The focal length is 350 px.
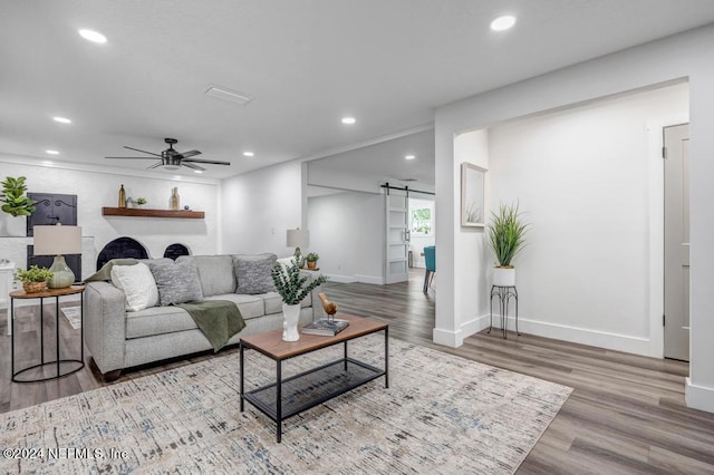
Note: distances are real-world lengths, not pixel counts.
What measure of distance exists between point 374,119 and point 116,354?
136 inches

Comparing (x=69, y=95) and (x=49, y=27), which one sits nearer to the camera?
(x=49, y=27)

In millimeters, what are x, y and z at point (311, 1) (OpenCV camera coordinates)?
(-264, -1381, 2057)

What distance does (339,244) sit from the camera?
29.7 ft

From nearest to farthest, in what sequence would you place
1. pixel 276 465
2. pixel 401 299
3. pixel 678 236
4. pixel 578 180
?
pixel 276 465 < pixel 678 236 < pixel 578 180 < pixel 401 299

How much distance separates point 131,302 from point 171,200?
5.06 meters

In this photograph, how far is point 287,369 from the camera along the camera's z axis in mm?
2959

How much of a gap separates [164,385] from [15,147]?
5257mm

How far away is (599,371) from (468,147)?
8.04 feet

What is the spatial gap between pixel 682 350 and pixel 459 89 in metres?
3.07

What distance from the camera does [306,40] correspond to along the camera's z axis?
247cm

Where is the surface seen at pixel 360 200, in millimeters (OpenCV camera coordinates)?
(95, -909, 8547)

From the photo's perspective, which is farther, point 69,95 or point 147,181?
point 147,181

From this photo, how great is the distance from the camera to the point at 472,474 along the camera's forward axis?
1691 mm

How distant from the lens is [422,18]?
2227mm

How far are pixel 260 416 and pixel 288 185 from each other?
15.5 feet

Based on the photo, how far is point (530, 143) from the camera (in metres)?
4.03

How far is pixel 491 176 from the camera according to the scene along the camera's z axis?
432 centimetres

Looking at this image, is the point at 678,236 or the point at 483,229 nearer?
the point at 678,236

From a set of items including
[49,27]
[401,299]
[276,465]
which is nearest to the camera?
[276,465]

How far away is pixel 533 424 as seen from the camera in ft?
6.98

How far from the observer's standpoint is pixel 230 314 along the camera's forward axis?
3447mm

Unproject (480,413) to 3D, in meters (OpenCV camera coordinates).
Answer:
(0.80, 1.13, 2.27)
